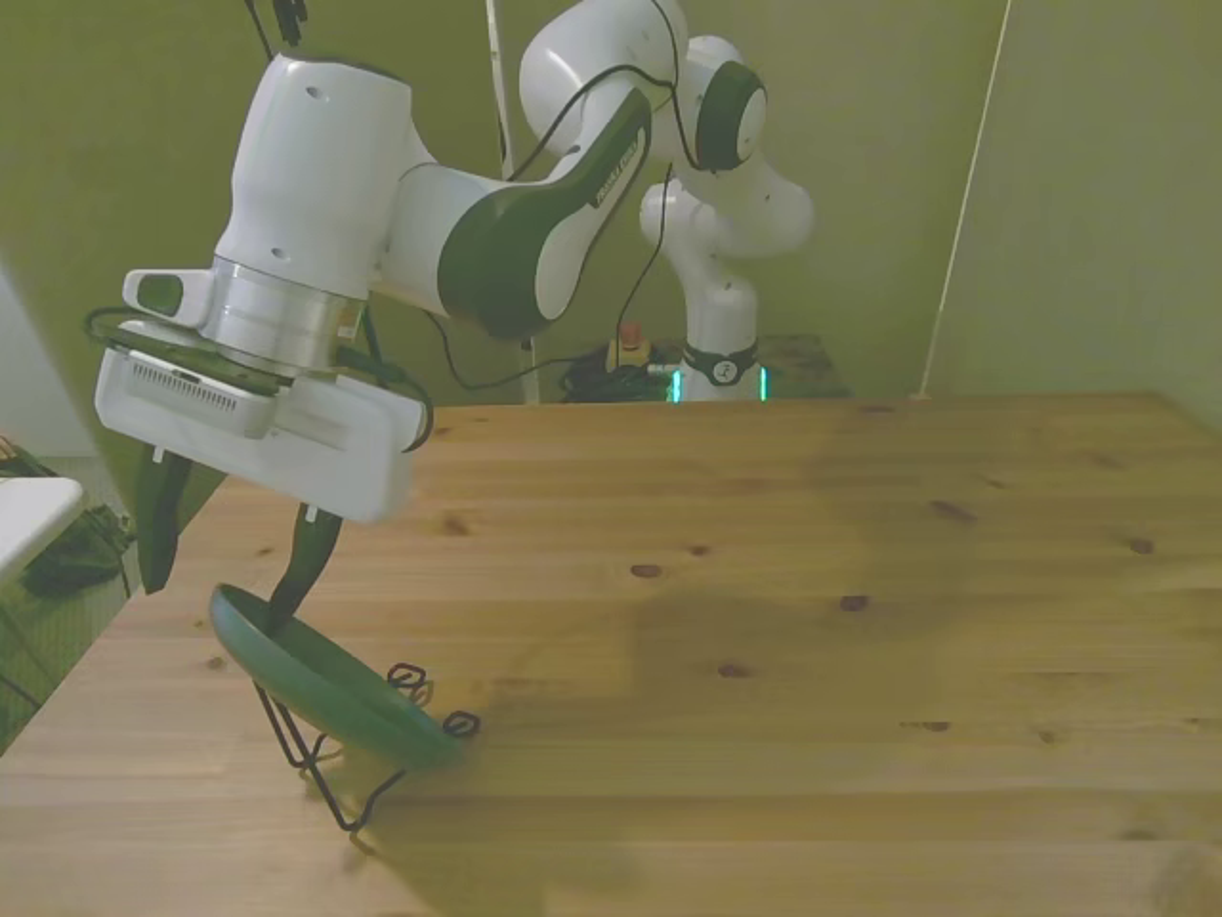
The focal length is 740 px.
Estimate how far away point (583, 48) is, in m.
0.574
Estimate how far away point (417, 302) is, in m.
0.494
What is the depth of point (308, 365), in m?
0.425
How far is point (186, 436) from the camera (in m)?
0.448
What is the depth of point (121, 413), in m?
0.454
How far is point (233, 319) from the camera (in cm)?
40.7
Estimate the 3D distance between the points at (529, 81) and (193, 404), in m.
0.359
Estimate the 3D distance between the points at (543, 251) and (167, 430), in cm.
25.3
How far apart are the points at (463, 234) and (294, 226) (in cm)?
9.3
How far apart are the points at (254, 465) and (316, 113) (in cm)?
20.1
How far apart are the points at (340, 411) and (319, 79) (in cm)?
17.7
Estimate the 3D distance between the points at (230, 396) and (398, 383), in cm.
10.3
